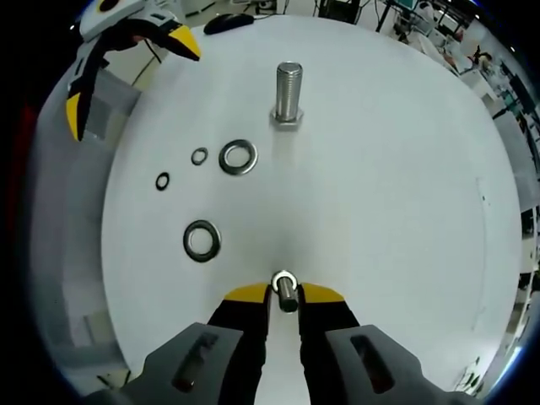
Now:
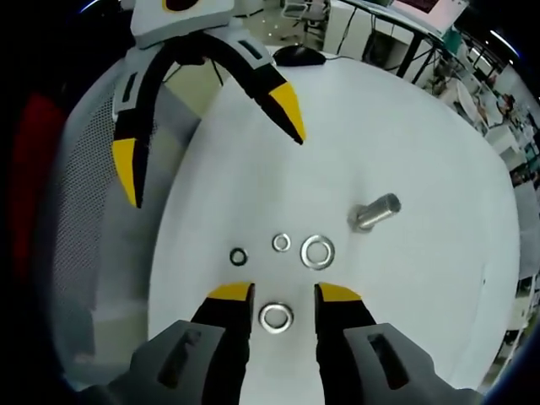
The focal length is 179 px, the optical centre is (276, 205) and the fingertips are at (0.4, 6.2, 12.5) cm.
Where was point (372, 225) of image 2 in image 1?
[295, 119]
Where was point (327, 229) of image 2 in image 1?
[248, 132]
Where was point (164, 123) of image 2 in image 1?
[115, 106]
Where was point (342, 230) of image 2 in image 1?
[265, 132]
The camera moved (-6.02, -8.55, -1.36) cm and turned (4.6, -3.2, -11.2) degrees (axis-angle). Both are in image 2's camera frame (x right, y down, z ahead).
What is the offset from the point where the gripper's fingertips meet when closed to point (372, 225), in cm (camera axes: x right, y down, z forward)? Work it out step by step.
In image 1: (295, 119)
Lens distortion: too large to triangulate
Estimated depth ~ 16.5 cm
Right of the camera ~ 9.9 cm
Down from the camera ~ 2.1 cm
Offset = (right, down, depth) - fingertips = (9.9, 2.1, 16.5) - (0.4, 6.2, 12.5) = (9.5, -4.1, 4.0) cm
If I closed now, would that point be between the fingertips? no
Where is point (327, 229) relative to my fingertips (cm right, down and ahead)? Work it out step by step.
In image 1: (248, 132)
Lens distortion: small
Without the rotation = (248, 132) rotated by (-4.6, 3.2, 11.2) degrees = (272, 146)
Disparity in y = 146 - 229 = -83 px
Pixels from centre = 146 - 205 = -59 px
Depth = (focal length * move down - pixels from centre * move ahead) / disparity = (179 * (-8.55) - (-59) * (-1.36)) / (-83) = (-1530.45 - 80.24) / (-83) = -1610.69 / (-83) = 19.4 cm
Right of the camera ~ 5.8 cm
Down from the camera ~ 2.7 cm
Offset = (right, down, depth) - fingertips = (5.8, 2.7, 19.4) - (0.4, 6.2, 12.5) = (5.4, -3.5, 6.9) cm
If I closed now, would that point be between the fingertips? no
